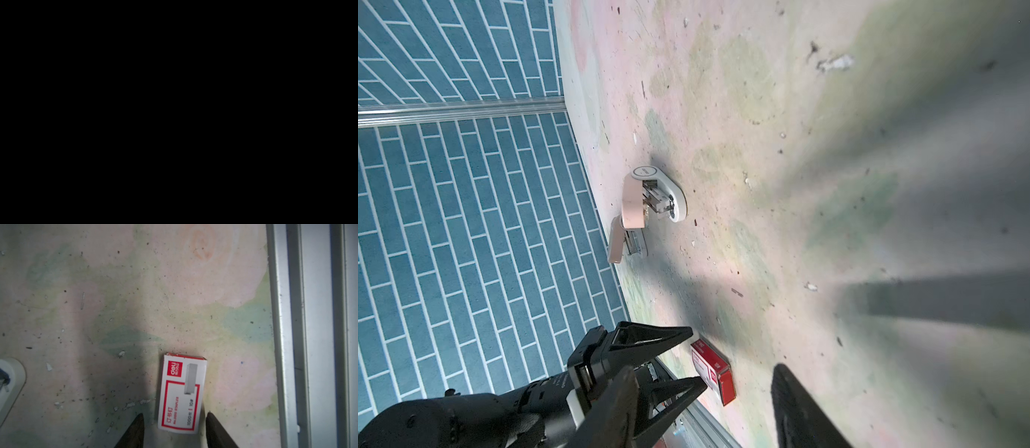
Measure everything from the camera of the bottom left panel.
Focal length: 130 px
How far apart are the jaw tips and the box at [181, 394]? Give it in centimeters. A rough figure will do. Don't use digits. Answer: Two centimetres
